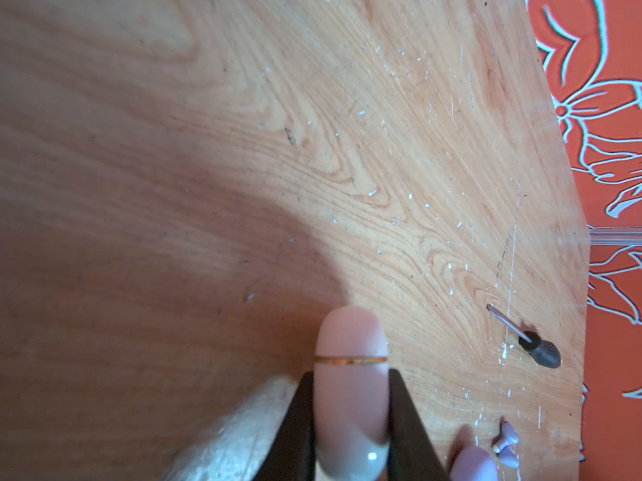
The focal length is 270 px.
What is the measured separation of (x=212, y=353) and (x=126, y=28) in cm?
9.0

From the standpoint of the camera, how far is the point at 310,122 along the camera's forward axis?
0.367ft

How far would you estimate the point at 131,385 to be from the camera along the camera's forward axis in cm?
8.0

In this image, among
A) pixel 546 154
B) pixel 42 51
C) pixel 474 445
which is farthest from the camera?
pixel 546 154

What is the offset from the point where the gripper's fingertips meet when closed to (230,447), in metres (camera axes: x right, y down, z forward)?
(-0.039, 0.016, 0.000)

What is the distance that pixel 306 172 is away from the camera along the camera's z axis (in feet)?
0.365

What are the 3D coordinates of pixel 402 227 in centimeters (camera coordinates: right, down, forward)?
(4.7, -0.7, 15.1)

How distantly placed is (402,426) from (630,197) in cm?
81.1

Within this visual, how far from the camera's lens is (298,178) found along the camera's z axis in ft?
0.359

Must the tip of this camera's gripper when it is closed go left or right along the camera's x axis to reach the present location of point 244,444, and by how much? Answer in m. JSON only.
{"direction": "left", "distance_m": 0.035}

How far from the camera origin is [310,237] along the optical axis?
0.113m

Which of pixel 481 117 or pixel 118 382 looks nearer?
pixel 118 382

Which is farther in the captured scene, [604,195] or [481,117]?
[604,195]

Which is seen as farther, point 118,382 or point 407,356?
point 407,356

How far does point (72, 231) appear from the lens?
0.236 feet

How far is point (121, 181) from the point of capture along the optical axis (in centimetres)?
7.7

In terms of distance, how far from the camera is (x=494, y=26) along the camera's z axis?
0.231 metres

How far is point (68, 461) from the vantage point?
0.073m

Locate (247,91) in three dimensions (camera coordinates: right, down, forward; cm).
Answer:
(-2.5, -4.9, 9.6)

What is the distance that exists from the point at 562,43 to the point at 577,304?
1.509 feet

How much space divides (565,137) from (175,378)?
0.661 metres

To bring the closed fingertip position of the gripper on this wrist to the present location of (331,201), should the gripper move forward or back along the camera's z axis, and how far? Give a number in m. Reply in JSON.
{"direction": "forward", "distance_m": 0.024}

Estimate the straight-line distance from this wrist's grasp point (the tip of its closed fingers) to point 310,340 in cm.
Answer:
2.4

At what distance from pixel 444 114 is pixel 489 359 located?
199 millimetres

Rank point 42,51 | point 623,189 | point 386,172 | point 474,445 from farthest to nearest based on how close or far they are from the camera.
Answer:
point 623,189 > point 474,445 > point 386,172 > point 42,51

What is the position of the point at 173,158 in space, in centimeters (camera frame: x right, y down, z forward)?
(-4.3, -2.3, 8.4)

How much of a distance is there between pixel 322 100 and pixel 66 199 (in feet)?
0.295
